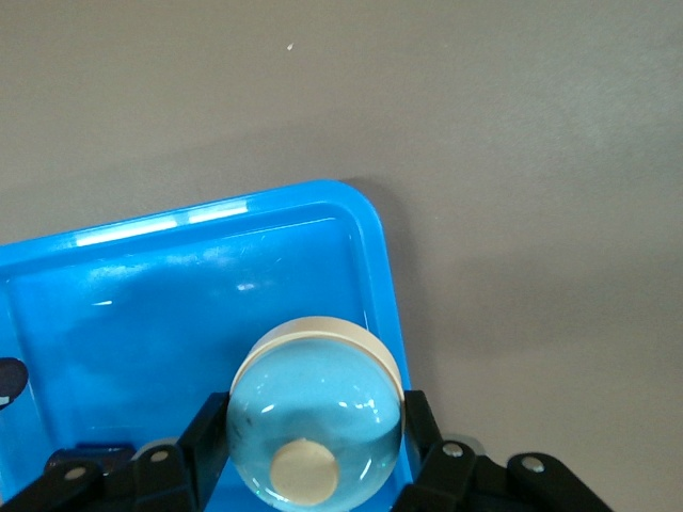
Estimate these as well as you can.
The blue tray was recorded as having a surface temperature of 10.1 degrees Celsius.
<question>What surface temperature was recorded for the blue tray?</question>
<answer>The recorded surface temperature of the blue tray was 10.1 degrees Celsius.</answer>
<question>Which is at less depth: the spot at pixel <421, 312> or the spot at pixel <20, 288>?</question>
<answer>the spot at pixel <421, 312></answer>
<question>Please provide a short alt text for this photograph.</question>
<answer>Black gripper fingers around a clear, cream-rimmed object over a blue tray.</answer>
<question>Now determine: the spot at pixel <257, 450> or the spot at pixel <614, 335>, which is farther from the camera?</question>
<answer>the spot at pixel <614, 335></answer>
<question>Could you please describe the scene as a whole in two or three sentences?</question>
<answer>A bright blue tray with rounded corners lies on a plain greyish-beige surface and extends beyond the left and lower edges of the view. Between the black gripper fingers at the bottom is a clear, rounded object with a cream-coloured rim and a cream-coloured disc. A dark, rounded item is also partly visible at the left edge.</answer>
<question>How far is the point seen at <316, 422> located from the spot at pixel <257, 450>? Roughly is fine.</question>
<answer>2 centimetres</answer>
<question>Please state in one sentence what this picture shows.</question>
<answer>A black two-fingered gripper is positioned around a transparent, rounded object with a cream-coloured rim above a glossy blue tray on a greyish-beige surface.</answer>
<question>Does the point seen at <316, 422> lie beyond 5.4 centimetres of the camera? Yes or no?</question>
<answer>yes</answer>
